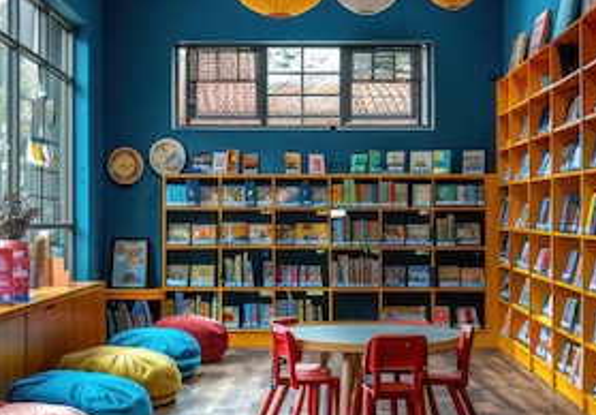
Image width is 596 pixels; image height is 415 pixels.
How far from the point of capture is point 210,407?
20.1ft

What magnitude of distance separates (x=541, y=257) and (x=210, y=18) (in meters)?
4.45

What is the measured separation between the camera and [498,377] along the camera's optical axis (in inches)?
284

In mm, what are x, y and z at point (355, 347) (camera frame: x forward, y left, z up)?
(4980, -327, -792)

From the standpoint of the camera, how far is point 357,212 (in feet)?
30.4

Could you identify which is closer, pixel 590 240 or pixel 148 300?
pixel 590 240

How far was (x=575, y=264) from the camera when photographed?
640 centimetres

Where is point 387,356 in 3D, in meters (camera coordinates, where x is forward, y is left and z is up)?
(4.78, -0.49, -0.81)

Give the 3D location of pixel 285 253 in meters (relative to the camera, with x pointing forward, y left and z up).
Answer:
(9.37, 0.13, -0.49)

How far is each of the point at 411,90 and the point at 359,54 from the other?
2.23 feet

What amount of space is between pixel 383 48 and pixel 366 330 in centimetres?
478

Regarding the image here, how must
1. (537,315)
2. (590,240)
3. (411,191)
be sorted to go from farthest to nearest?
(411,191)
(537,315)
(590,240)

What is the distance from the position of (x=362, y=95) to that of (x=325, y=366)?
4764 millimetres

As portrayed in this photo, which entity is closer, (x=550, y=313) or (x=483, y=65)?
(x=550, y=313)

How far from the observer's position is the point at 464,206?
29.6ft

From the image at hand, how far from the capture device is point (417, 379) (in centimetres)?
484

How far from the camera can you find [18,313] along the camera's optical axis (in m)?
5.36

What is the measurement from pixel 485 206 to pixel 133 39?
13.5ft

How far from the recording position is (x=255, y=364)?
7953mm

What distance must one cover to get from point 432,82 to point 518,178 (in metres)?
1.94

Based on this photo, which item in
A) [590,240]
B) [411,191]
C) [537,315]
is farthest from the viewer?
[411,191]

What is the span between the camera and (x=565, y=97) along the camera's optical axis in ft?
22.3

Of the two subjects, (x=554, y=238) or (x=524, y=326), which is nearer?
(x=554, y=238)
